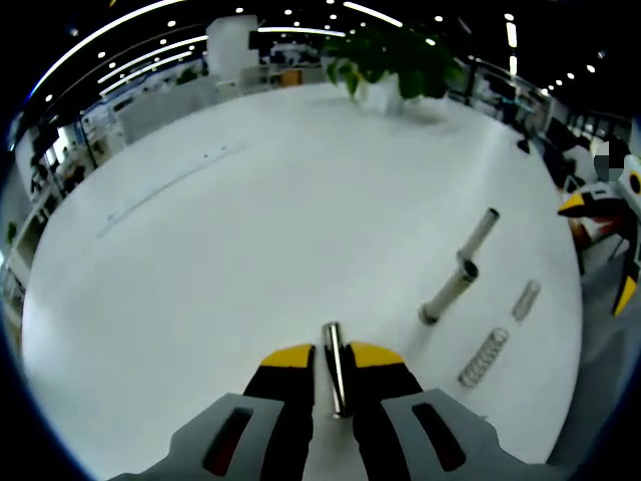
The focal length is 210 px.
[request] What's the camera depth reading for the metal pin located at 336,379?
A) 17.0 cm
B) 27.9 cm
C) 10.3 cm
[reply] C
[request] Does the spot at 480,370 appear deeper in the image than the spot at 336,214?
A) Yes
B) No
[reply] B
[request] How far into the scene is the spot at 370,327, counting from the camera?
A) 8.9 cm
B) 13.0 cm
C) 6.1 cm
[reply] B
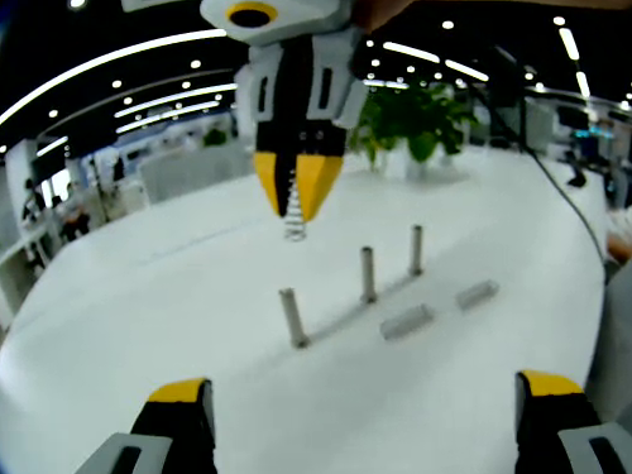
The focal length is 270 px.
[request] What's the camera depth reading for the leafy plant located at 421,110?
A) 57.2 cm
B) 107.6 cm
[reply] A
[request] Does the spot at 515,56 appear deeper in the image than the spot at 158,364?
A) No
B) Yes
[reply] B
[request] How far into the scene is the spot at 297,192, counting from the camera?
A) 35.7 cm
B) 18.4 cm
C) 9.4 cm
[reply] B
